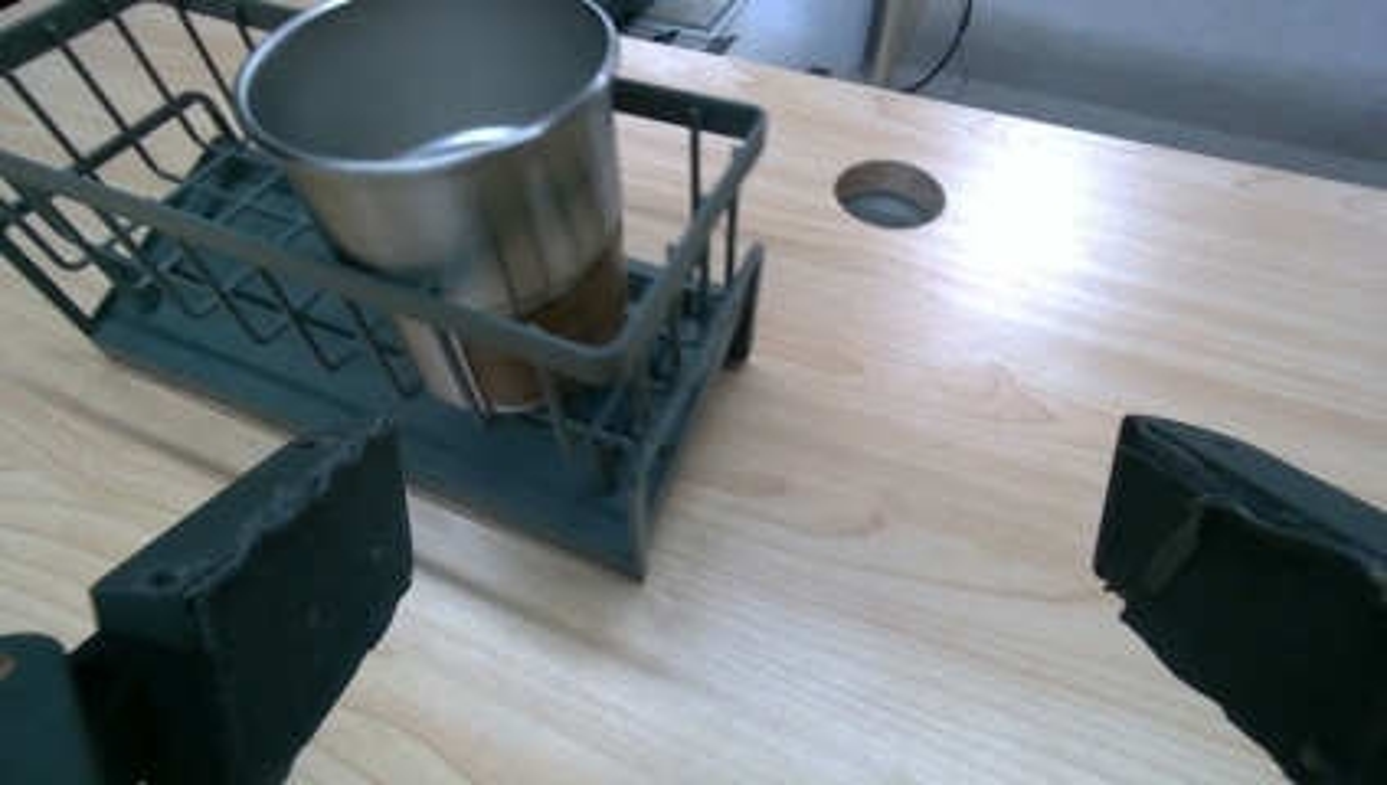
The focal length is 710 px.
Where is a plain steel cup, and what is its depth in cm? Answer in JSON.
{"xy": [426, 106], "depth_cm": 18.9}
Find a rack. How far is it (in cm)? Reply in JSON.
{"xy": [318, 358], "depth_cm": 22.7}
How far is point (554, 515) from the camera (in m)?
0.21
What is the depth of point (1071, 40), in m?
1.76
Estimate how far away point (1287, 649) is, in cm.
6.3
